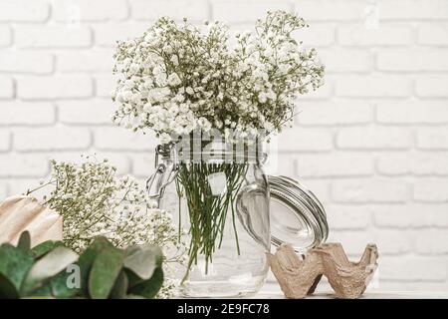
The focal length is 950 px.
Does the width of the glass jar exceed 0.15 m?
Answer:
No
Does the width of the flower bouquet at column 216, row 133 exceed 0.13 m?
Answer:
Yes
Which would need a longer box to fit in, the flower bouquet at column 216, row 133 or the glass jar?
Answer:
The flower bouquet
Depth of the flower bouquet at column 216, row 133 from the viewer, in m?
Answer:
Roughly 0.962 m
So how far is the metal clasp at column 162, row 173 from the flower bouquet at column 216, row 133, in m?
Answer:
Roughly 0.074 m
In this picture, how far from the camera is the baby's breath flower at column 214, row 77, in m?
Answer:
Roughly 0.937 m
